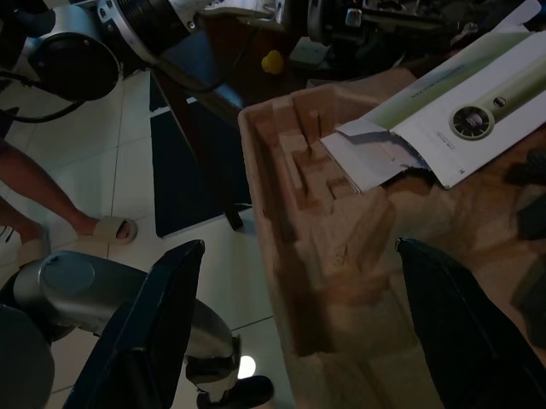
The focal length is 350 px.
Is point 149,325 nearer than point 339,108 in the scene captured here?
Yes

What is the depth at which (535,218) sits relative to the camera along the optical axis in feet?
0.620

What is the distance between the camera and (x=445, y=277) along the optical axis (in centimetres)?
8.2

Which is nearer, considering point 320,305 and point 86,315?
point 320,305

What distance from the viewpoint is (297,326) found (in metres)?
0.166

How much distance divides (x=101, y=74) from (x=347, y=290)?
0.256 meters

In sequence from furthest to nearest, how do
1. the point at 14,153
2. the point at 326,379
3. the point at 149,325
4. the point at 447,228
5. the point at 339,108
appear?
1. the point at 14,153
2. the point at 339,108
3. the point at 447,228
4. the point at 326,379
5. the point at 149,325

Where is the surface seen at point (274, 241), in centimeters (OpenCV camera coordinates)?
(0.1, 2.3, 19.9)

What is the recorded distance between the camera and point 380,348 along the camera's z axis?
0.171m

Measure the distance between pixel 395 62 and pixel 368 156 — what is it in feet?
0.464

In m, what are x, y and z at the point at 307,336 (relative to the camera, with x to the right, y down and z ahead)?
(0.018, 0.069, 0.175)

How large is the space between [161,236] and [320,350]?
3.660 feet

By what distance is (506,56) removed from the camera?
215mm

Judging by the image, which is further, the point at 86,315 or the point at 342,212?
the point at 86,315

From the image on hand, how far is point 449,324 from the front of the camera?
79 mm

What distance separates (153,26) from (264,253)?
0.209 metres

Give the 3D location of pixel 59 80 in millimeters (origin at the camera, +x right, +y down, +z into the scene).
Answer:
(-171, -97, 276)

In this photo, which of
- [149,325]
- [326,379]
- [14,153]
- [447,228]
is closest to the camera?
[149,325]

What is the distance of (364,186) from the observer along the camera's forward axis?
21.9 cm

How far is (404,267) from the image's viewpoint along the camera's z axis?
4.24 inches

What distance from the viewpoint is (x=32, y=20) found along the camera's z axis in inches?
9.96

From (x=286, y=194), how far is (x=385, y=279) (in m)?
0.098
